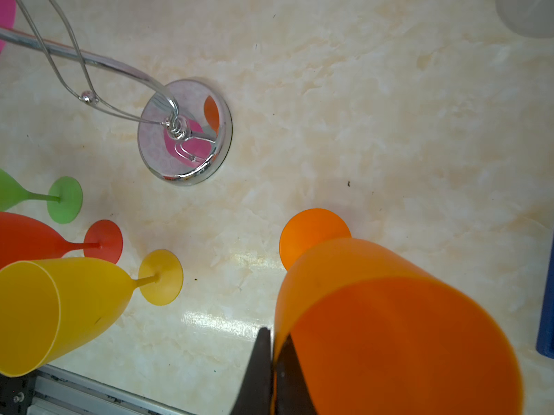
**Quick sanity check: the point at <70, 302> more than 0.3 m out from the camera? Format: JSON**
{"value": false}

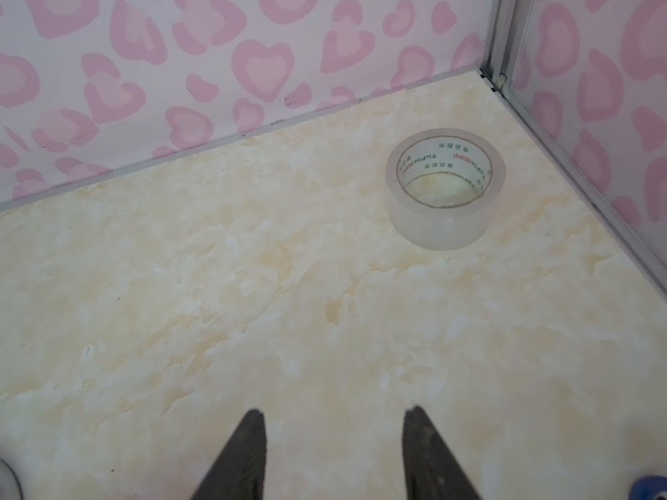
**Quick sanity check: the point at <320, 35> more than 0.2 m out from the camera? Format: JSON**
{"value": true}

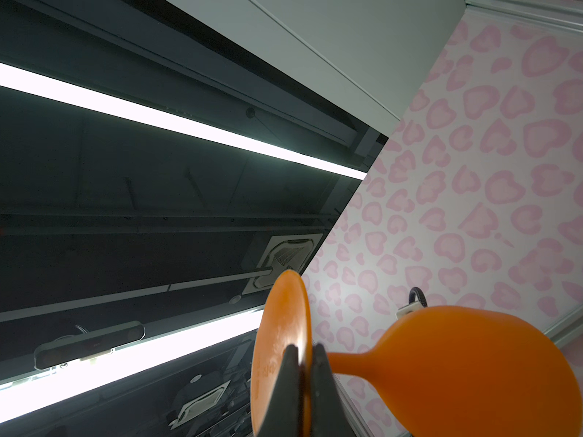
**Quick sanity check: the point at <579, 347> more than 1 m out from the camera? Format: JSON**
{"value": false}

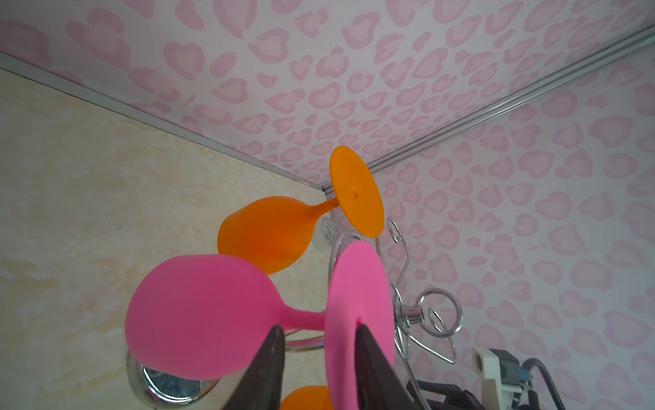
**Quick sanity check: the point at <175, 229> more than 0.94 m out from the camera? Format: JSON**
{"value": false}

